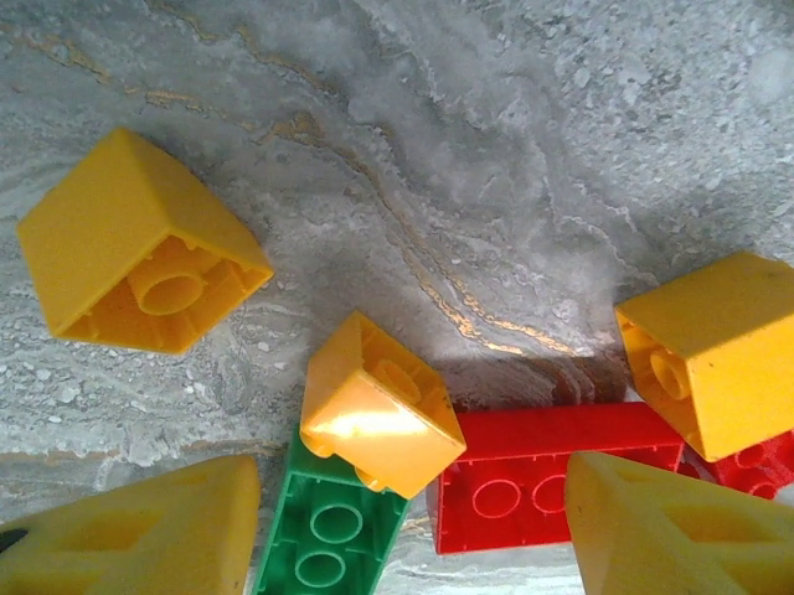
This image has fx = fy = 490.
If someone pokes the left side of the red brick at pixel (546, 477) from the camera's perspective, does it slide closer or farther with respect to the yellow brick at pixel (372, 415)? -> farther
If the robot was trying to centre the red brick at pixel (546, 477), did its aim overshoot to the right? -> no
If you cropped rows off the bottom of the photo one at a time, which of the green brick at pixel (324, 539) or the yellow brick at pixel (372, 415) would disappear first? -> the green brick
